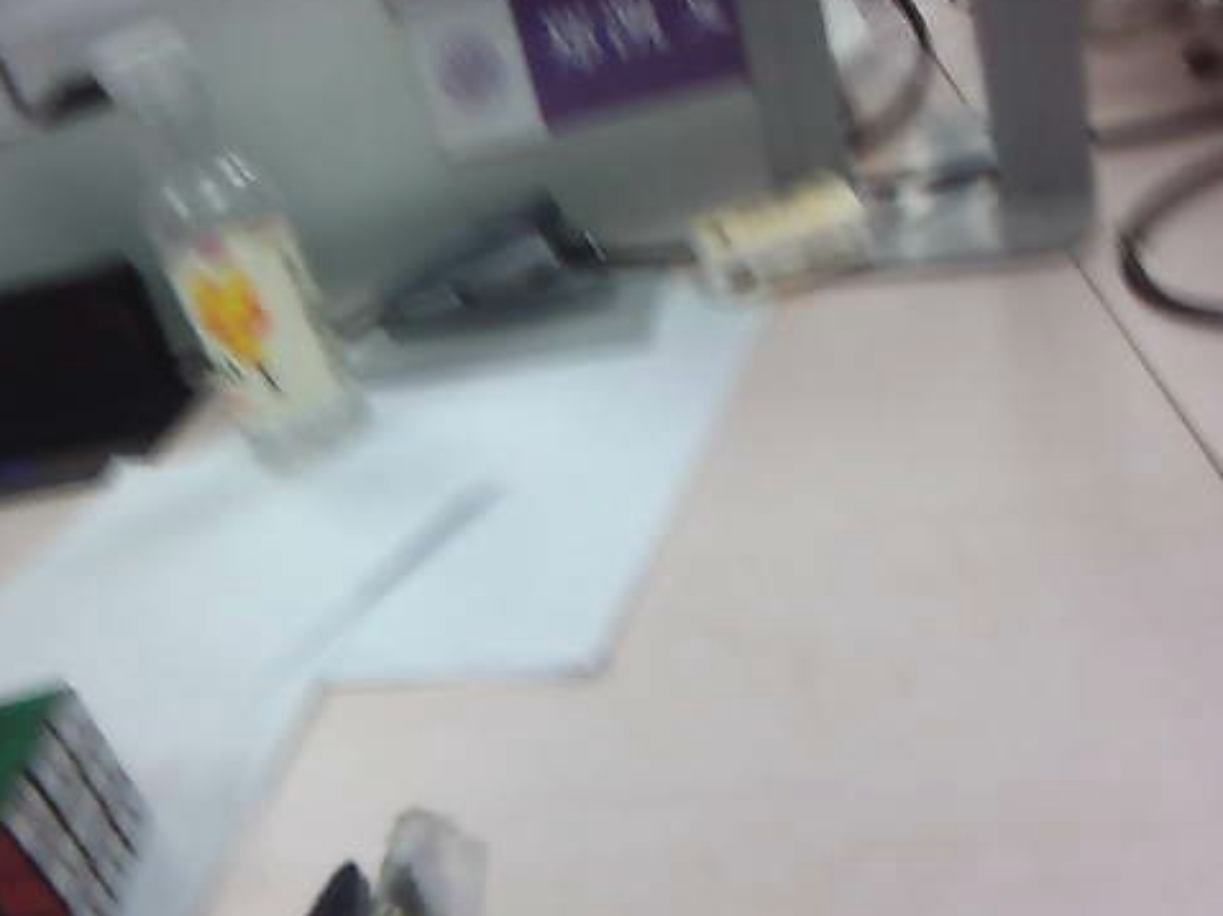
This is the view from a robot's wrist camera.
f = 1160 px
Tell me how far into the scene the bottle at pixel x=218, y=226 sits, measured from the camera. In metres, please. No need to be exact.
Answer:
Looks like 0.53 metres.
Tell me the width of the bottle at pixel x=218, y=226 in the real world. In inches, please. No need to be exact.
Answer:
Maybe 2 inches.
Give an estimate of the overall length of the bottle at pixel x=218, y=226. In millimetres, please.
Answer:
About 209 millimetres, I think.
